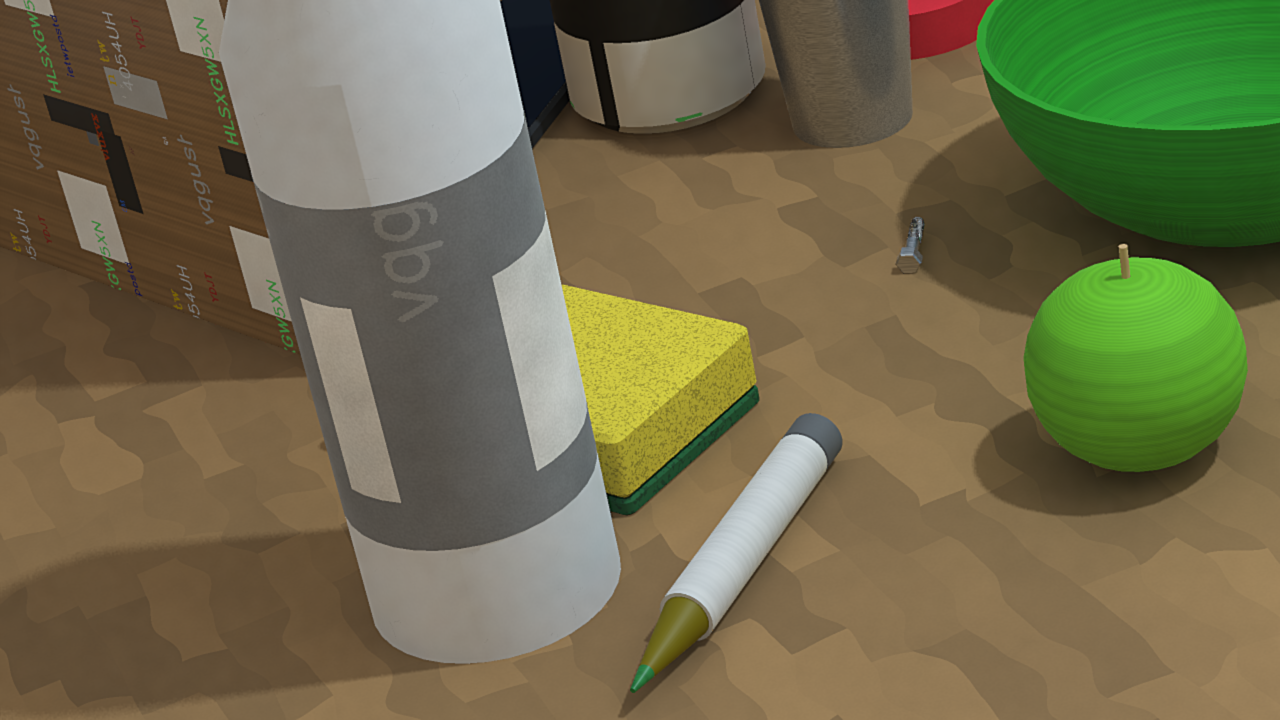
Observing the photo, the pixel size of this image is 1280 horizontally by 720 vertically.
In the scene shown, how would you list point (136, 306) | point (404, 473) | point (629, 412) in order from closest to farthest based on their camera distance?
point (404, 473)
point (629, 412)
point (136, 306)

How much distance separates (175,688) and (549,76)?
38.2 centimetres

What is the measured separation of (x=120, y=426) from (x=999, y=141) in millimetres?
333

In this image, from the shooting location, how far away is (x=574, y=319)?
92.4cm

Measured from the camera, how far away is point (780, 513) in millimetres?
839

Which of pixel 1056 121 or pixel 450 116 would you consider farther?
pixel 1056 121

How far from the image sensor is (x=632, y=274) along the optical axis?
3.293ft

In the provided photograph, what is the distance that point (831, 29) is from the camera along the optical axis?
3.378 ft

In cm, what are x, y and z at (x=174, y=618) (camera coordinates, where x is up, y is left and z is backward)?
(-7.9, 14.2, -86.8)

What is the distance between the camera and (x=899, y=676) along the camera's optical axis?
0.78 metres

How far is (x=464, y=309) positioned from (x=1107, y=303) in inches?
7.44

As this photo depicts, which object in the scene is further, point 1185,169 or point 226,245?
point 226,245

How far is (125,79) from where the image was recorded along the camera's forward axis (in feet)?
3.23

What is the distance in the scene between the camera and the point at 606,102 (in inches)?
42.97

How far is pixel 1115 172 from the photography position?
2.959 feet

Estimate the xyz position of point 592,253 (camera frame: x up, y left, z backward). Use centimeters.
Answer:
(3.8, 1.7, -102.2)

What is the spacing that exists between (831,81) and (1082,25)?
0.308 feet
